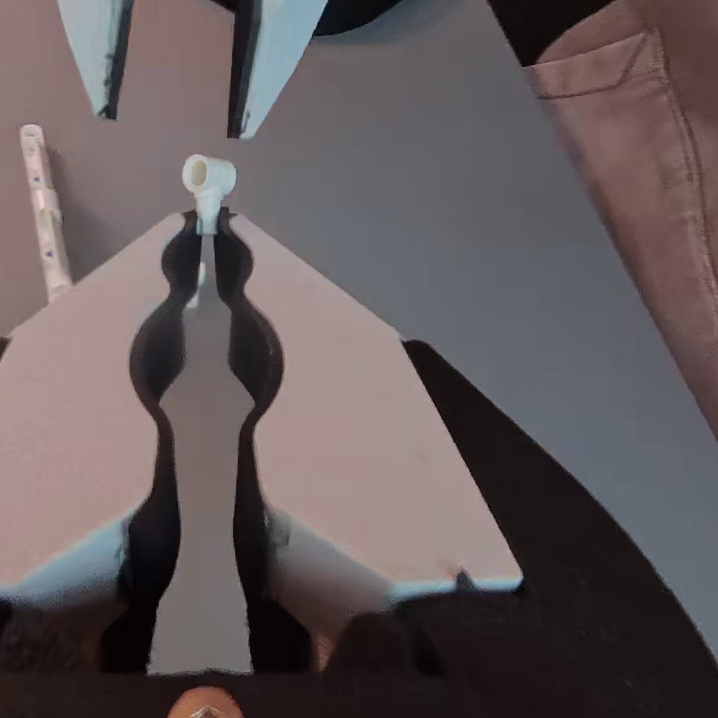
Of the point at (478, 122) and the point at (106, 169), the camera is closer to the point at (106, 169).
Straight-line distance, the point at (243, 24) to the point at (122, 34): 2.3 cm.
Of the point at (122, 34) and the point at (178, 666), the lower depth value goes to the point at (122, 34).
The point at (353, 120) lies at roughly 27.7 cm from the camera.
